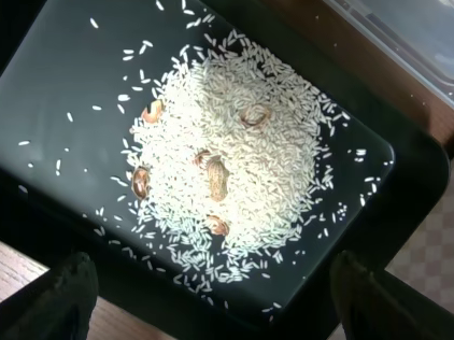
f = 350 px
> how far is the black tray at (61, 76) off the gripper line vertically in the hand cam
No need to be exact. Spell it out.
Sixteen millimetres up
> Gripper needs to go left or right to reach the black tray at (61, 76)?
Left
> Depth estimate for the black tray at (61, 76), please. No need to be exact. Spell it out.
Two hundred fifteen millimetres
